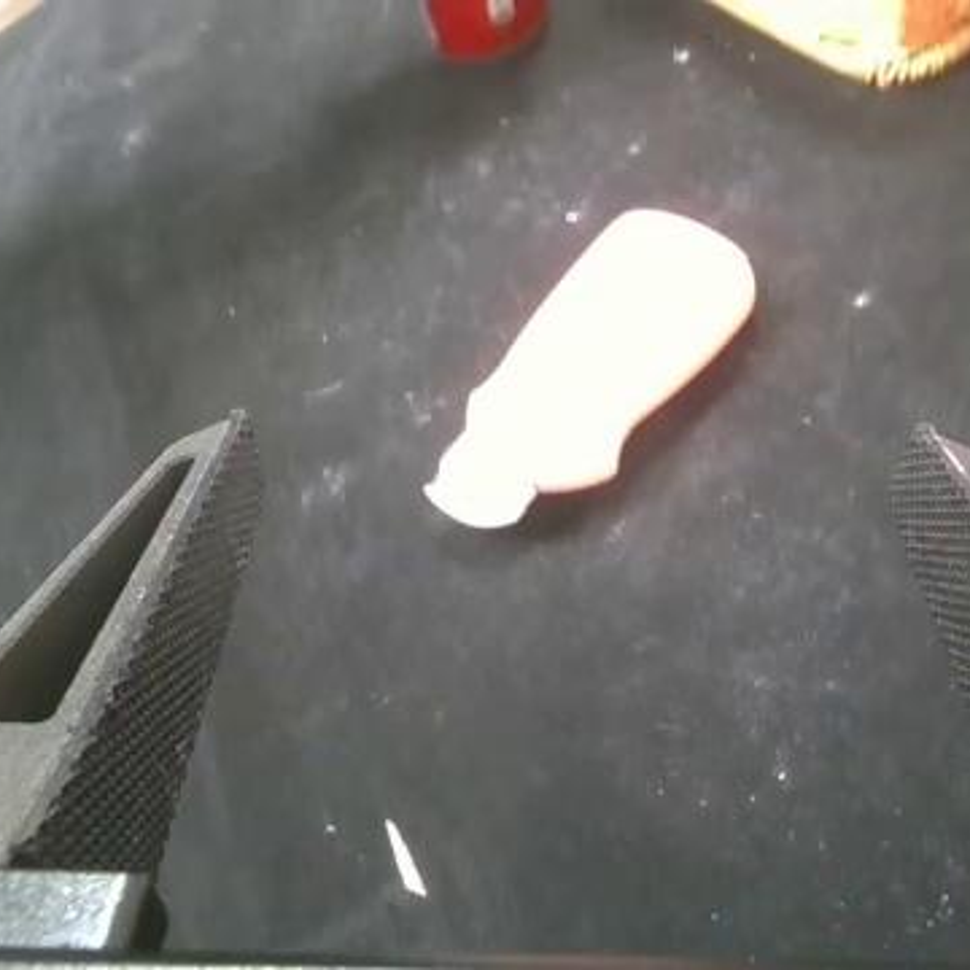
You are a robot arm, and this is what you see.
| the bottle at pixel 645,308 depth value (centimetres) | 26.9 |
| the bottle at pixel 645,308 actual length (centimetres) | 11.9 |
